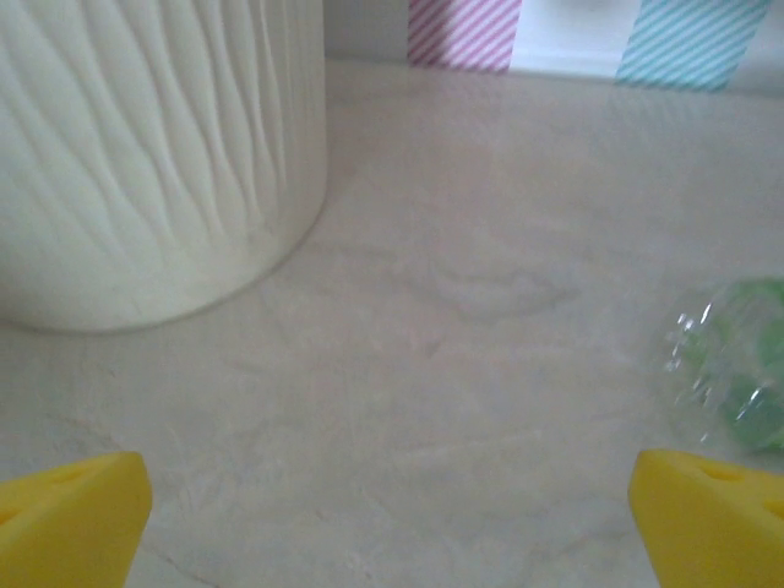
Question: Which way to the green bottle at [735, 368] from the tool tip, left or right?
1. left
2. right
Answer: 2

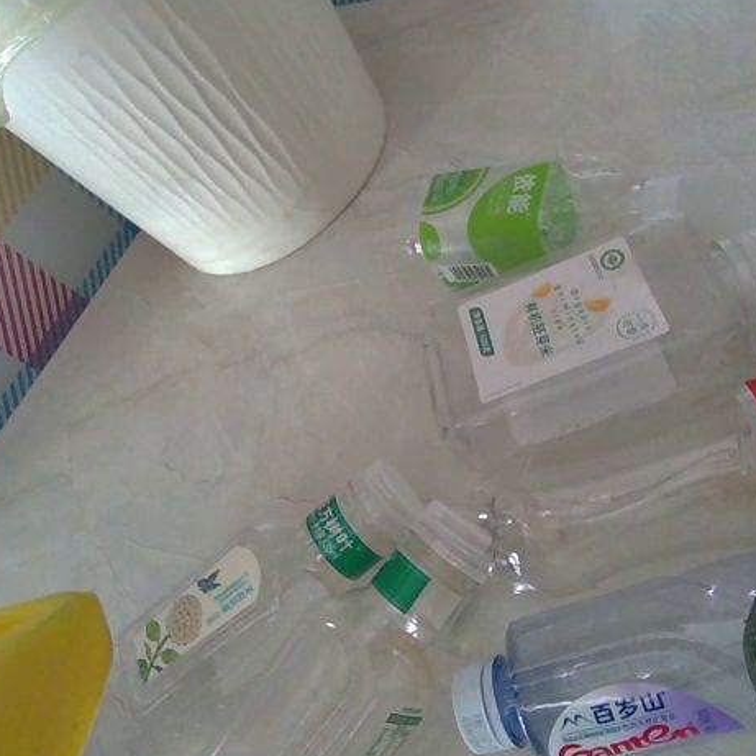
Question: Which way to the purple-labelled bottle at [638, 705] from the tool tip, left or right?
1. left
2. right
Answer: 2

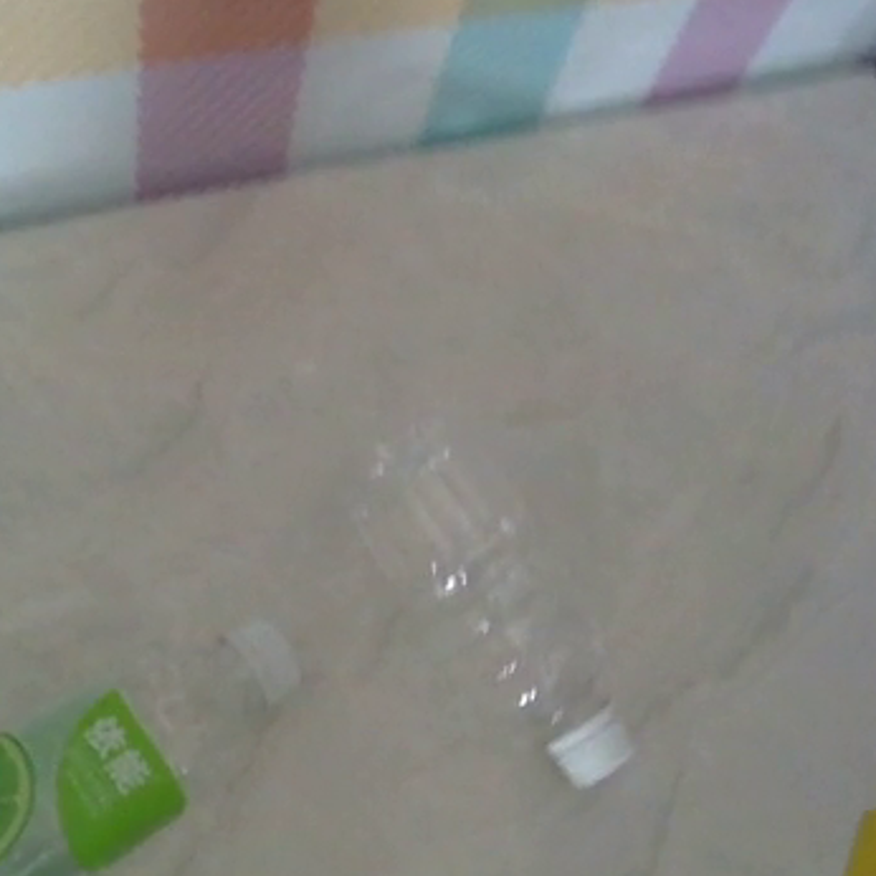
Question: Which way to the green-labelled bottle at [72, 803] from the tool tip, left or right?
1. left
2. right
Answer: 1

